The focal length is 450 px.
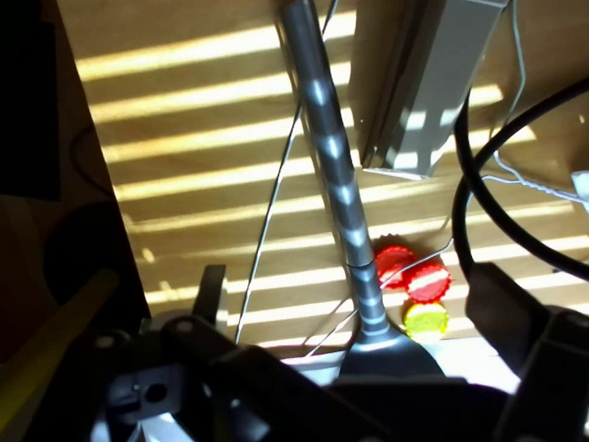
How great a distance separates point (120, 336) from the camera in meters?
0.106

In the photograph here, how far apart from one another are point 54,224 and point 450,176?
106.2cm

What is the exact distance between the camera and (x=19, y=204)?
1073 mm

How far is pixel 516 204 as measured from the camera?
306mm

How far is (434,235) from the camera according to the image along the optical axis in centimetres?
31.0

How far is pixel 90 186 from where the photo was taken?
1.061 m

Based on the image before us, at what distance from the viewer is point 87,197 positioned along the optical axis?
1.069 meters

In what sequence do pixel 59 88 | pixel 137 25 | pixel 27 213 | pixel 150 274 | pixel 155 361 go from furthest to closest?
pixel 27 213
pixel 59 88
pixel 150 274
pixel 137 25
pixel 155 361

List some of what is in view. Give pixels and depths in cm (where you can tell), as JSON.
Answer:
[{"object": "round yellow cap", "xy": [426, 320], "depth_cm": 32.3}, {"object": "long grey block", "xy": [440, 92], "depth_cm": 23.6}, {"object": "shiny dark spatula", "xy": [342, 190], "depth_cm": 26.7}, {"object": "black cable", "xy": [473, 170]}]

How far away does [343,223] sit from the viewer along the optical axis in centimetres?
27.4

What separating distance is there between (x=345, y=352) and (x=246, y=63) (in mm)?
213

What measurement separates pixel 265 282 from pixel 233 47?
155 millimetres

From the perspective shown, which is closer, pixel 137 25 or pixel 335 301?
pixel 137 25

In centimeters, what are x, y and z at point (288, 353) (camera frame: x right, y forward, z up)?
(-0.5, 33.7, -9.9)

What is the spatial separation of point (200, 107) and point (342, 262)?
140mm

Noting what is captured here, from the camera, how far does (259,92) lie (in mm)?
275

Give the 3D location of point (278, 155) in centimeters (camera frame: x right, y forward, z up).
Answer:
(-1.1, 28.8, 4.2)

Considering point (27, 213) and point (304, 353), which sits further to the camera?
point (27, 213)
